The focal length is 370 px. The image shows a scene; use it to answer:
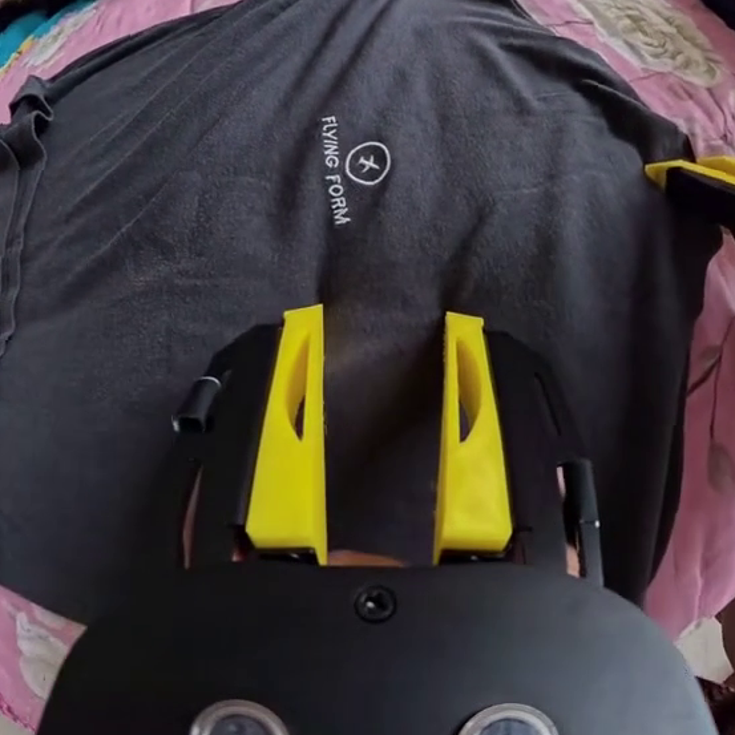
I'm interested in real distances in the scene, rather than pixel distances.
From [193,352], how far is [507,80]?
9.47 inches

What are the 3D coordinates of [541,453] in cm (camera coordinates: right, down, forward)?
(3.8, 2.0, 7.7)

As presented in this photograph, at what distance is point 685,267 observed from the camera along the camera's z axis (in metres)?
0.151

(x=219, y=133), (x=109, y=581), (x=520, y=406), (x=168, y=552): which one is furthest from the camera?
(x=219, y=133)

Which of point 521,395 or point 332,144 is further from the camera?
point 332,144

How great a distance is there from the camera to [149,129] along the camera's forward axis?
0.603ft

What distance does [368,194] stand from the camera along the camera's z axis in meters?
0.165

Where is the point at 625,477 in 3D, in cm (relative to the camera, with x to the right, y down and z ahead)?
(11.2, 5.3, 13.9)

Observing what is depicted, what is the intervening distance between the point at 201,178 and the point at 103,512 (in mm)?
176

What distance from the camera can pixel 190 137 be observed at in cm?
17.6

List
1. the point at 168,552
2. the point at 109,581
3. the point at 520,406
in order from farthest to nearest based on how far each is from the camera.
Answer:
the point at 109,581, the point at 520,406, the point at 168,552

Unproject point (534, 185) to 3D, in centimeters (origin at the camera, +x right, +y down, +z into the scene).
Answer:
(8.6, -9.1, 16.3)

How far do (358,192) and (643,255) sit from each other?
15.1 cm

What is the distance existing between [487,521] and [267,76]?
25.1 cm

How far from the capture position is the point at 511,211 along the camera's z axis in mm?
161

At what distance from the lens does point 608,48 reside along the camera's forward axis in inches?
7.50

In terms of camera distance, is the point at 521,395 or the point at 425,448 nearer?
the point at 521,395

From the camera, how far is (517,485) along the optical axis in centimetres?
7.2

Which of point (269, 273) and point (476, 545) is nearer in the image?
point (476, 545)

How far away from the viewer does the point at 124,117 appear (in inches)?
7.50

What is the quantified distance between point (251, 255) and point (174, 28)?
0.807 ft

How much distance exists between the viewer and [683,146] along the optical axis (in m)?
0.163

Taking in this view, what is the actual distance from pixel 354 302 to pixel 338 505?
85 mm
